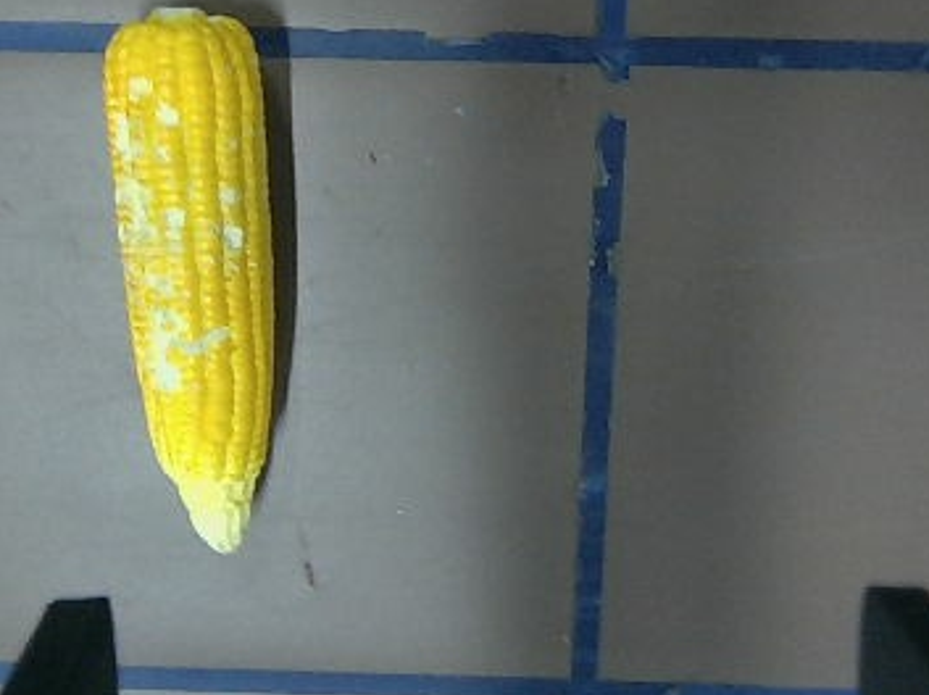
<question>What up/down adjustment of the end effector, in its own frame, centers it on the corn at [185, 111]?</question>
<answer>5.5 cm up</answer>
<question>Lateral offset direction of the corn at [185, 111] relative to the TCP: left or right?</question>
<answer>left</answer>
